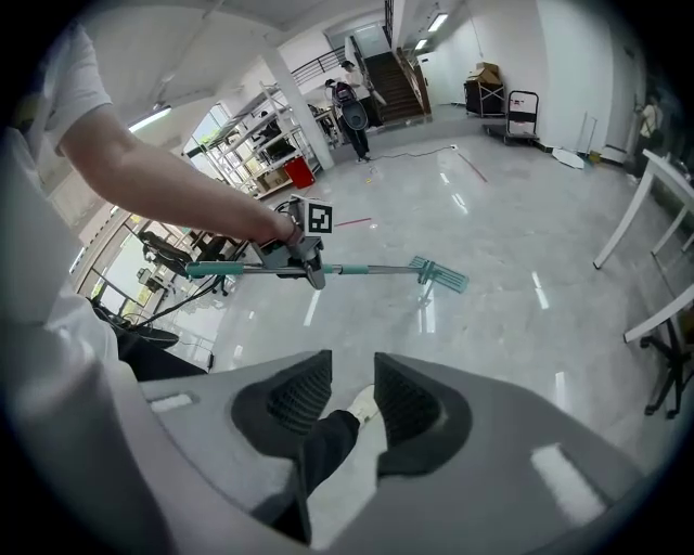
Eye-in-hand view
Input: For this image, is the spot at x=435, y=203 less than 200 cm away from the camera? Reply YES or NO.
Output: YES
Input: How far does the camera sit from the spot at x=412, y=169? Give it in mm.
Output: 1624 mm
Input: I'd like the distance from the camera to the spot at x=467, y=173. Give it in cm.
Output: 125.4 cm
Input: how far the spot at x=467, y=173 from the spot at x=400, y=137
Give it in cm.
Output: 162.1 cm
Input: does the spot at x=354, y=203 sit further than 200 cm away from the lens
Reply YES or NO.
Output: NO
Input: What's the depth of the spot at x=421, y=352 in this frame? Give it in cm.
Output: 66.2 cm
